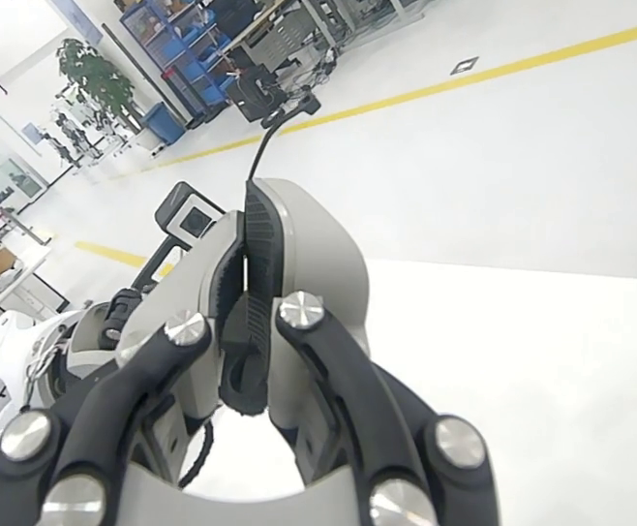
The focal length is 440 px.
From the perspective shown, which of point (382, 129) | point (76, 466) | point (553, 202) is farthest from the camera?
point (382, 129)

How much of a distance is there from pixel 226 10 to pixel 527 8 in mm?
2930

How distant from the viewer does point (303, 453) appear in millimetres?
93

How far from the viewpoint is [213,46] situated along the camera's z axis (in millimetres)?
4475

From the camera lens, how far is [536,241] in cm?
145.7

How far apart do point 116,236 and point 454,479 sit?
4279 mm

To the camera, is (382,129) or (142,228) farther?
(142,228)

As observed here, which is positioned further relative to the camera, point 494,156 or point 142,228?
point 142,228

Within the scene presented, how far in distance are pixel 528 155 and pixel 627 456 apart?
1575 mm

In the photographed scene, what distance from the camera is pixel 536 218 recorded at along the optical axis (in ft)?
4.981

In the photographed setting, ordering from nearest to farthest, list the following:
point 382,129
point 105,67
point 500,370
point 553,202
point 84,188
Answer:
point 500,370
point 553,202
point 382,129
point 105,67
point 84,188

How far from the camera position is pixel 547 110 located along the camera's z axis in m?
1.834

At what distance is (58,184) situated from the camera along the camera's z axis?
5.680 meters

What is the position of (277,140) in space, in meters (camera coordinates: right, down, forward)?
(-0.355, -1.003, 3.384)

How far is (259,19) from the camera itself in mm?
3697

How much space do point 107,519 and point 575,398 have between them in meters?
0.410

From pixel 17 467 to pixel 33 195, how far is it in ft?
22.893

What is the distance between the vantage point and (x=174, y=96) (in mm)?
4964

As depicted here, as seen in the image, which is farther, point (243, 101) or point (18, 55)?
point (18, 55)

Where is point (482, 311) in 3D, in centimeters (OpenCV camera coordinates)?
(16.4, 4.5, 49.7)

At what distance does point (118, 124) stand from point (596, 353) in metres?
6.235

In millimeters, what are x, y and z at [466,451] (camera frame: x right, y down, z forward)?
(21, 28, 75)

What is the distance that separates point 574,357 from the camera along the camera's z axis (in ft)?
1.376
